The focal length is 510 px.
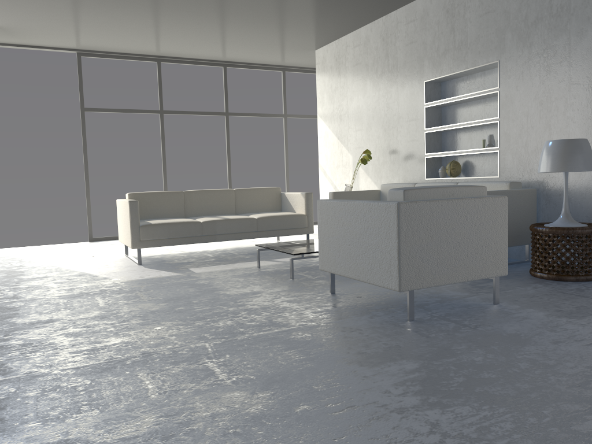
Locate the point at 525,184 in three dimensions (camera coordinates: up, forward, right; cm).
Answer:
(30, 417, 187)

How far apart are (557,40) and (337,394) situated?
341 centimetres

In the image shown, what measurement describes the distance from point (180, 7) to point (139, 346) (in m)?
3.98

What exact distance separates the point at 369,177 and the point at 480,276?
11.4 feet

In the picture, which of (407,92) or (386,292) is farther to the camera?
(407,92)

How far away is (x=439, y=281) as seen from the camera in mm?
2589

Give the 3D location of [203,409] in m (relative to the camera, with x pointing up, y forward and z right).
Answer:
(-0.59, 1.62, -0.29)

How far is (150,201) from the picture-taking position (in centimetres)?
524

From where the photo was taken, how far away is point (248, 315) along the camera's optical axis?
2759mm

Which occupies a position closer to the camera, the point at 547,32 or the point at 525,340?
the point at 525,340

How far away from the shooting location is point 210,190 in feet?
18.2

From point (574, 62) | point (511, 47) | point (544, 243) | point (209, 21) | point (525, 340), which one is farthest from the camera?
point (209, 21)

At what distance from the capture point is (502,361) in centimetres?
195

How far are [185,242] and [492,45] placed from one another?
3238mm

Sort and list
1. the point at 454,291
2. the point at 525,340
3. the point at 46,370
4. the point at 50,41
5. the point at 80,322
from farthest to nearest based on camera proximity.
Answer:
the point at 50,41, the point at 454,291, the point at 80,322, the point at 525,340, the point at 46,370

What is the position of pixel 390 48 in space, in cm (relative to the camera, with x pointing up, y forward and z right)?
(190, 560, 103)

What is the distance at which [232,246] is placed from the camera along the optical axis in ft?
19.1

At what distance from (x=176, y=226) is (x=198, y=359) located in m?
2.83

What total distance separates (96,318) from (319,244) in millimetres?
1341

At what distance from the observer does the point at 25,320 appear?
2807mm

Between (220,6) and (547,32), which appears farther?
(220,6)

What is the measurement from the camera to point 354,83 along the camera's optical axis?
626cm

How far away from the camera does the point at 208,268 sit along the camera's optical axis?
14.3 ft
